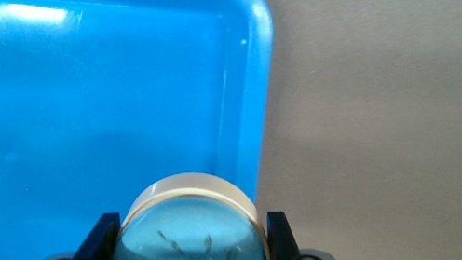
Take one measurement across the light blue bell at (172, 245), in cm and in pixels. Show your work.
True size ≈ 5.4 cm
Edges: (117, 245), (267, 245)
Size in the image = 267 − 117 = 150 px
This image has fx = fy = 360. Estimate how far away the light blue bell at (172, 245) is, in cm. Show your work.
Depth = focal length × true size ÷ size in the image = 360 × 5.4 ÷ 150 = 13.0 cm
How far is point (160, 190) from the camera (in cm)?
13.8
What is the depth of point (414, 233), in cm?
26.9
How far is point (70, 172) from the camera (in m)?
0.250
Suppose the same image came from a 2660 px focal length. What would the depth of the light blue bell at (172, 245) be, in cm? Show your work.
Depth = focal length × true size ÷ size in the image = 2660 × 5.4 ÷ 150 = 95.8 cm
